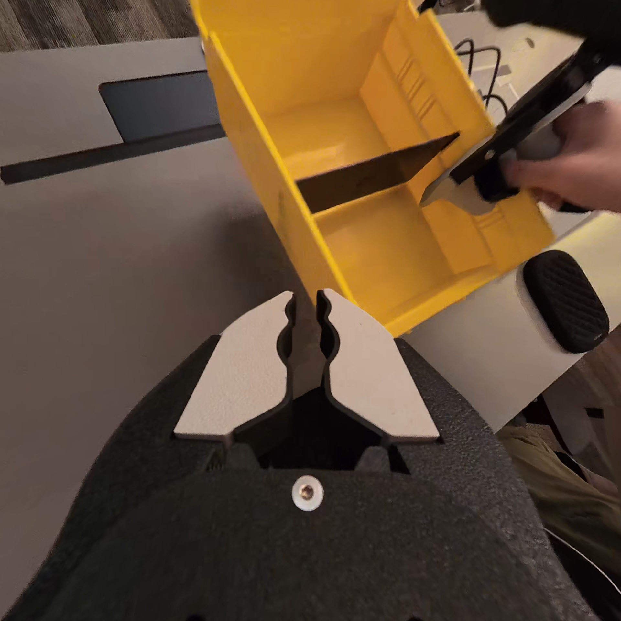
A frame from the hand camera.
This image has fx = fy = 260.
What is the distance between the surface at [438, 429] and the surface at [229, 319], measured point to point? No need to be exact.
roughly 30 cm
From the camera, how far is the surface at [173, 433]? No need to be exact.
roughly 6 cm
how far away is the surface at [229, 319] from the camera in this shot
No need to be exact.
roughly 33 cm
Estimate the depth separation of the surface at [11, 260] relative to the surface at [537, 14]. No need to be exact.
roughly 11 cm
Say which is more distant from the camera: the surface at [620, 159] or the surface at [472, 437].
the surface at [620, 159]
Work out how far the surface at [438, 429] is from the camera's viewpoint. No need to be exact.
roughly 7 cm
